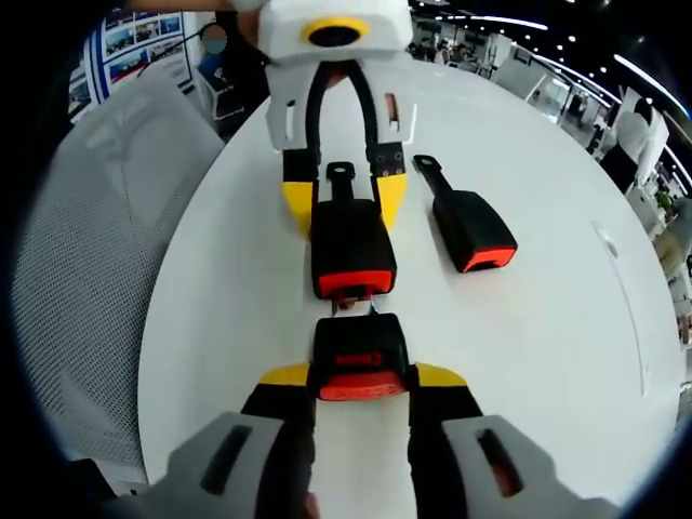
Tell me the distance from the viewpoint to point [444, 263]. Roughly 16.6 centimetres
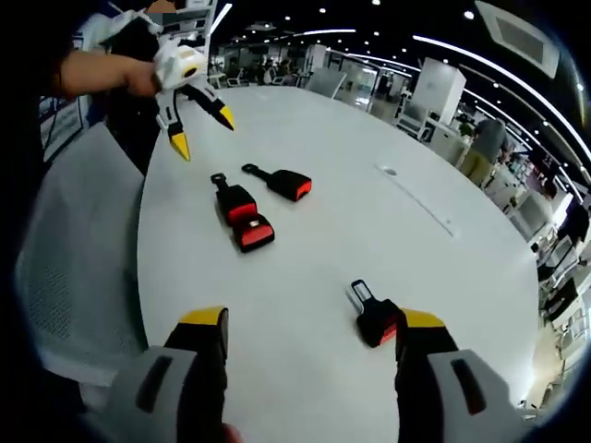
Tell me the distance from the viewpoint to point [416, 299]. Roughly 23.7 centimetres
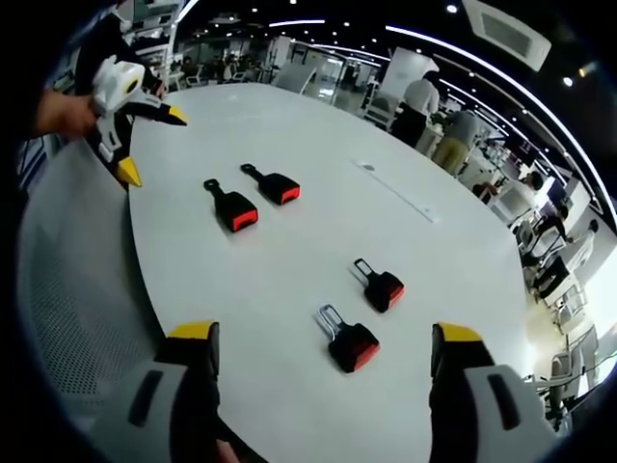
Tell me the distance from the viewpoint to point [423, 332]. Roughly 25.8 centimetres
